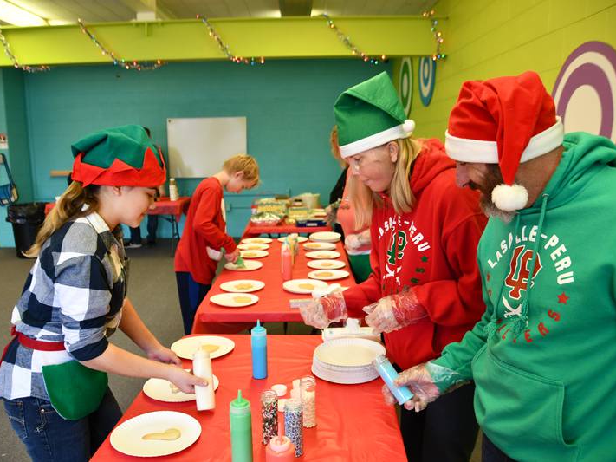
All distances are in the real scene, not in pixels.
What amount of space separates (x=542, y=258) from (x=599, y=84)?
1828 mm

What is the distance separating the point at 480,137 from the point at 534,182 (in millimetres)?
157

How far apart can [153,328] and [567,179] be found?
13.1ft

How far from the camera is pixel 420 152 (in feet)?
5.32

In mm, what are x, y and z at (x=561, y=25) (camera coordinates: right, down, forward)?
(1488, -1204, 2702)

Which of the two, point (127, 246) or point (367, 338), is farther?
point (127, 246)

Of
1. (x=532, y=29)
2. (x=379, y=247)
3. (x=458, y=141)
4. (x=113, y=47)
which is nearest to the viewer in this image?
(x=458, y=141)

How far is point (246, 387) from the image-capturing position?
1.58 meters

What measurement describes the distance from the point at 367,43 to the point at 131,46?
273cm

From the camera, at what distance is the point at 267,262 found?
3.49 m

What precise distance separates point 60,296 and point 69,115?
7.62 m

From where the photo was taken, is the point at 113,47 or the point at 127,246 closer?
the point at 113,47

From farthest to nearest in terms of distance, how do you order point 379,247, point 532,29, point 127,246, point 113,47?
point 127,246 → point 113,47 → point 532,29 → point 379,247

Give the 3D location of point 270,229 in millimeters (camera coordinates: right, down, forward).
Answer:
(-397, -19, 4901)

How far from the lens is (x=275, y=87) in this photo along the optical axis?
7.68m

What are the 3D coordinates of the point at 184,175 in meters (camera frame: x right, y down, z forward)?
(-2.09, -0.94, 7.82)

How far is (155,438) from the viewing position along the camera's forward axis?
128cm

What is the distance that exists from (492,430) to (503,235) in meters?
0.48

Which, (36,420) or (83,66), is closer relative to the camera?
(36,420)

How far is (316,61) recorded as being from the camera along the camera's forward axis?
757cm

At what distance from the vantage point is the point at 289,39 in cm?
530

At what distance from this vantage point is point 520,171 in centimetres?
105

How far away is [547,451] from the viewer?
1.03m
